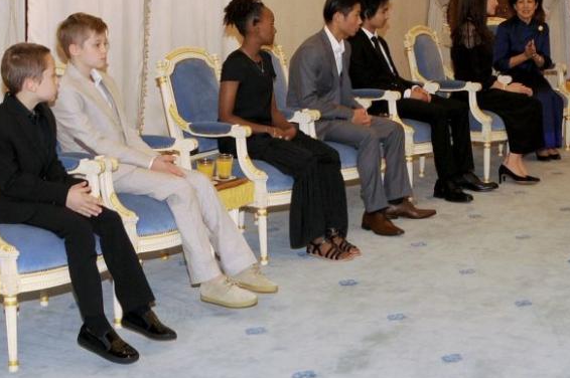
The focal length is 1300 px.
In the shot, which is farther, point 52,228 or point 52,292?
point 52,292

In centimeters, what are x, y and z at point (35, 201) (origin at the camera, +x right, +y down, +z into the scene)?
(-107, 5, 561)

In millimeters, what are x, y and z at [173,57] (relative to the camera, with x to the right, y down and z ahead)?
(-644, -761, 7505)

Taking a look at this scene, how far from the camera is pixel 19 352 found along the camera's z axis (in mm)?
5659

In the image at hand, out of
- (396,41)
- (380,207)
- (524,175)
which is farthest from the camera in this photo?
(396,41)

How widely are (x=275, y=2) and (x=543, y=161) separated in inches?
100

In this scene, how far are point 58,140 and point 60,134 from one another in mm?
62

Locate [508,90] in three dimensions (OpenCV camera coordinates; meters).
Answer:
(1.72, -0.76, 9.98)

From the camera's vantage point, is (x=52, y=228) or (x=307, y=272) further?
(x=307, y=272)

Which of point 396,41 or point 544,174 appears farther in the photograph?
point 396,41

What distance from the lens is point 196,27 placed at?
8808mm

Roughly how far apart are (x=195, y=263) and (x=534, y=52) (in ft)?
16.4

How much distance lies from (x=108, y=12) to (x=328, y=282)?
2294mm

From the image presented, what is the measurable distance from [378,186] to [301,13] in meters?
3.10

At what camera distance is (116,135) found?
21.0 feet

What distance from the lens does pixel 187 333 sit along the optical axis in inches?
234

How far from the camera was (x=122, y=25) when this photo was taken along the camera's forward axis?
804 centimetres

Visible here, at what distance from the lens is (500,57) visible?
34.0 feet

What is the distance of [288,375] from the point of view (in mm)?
5383

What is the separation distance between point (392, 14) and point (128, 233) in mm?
7191

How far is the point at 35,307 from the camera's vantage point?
6.35 metres

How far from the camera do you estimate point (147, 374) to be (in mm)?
5387

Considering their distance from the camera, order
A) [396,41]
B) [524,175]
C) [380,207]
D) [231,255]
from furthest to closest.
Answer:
[396,41], [524,175], [380,207], [231,255]
